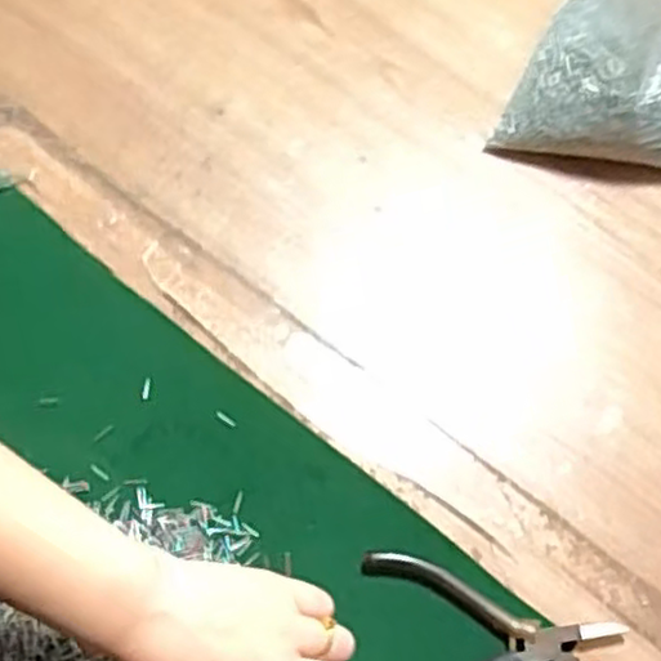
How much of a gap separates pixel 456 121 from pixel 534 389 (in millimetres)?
179

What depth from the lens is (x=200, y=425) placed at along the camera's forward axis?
50.4 centimetres

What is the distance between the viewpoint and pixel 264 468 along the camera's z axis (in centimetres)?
49.3

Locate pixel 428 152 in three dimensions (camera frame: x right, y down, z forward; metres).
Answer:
(0.061, -0.106, 0.570)

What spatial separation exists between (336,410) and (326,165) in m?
0.159

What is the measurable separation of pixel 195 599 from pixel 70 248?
250 mm

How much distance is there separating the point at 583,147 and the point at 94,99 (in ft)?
0.988

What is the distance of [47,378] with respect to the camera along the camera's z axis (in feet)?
1.681

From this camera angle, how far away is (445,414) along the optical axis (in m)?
0.502

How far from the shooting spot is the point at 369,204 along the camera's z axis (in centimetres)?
55.9

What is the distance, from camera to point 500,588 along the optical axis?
18.26 inches

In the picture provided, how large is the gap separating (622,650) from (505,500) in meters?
0.099

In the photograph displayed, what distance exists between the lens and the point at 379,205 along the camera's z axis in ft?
1.831

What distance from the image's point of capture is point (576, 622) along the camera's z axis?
450 millimetres

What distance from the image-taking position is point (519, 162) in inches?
21.86

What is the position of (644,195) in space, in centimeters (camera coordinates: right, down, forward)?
(18.9, -7.9, 54.7)

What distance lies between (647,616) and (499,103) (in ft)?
1.050

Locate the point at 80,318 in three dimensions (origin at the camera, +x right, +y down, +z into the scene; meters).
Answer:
(-0.143, -0.004, 0.528)
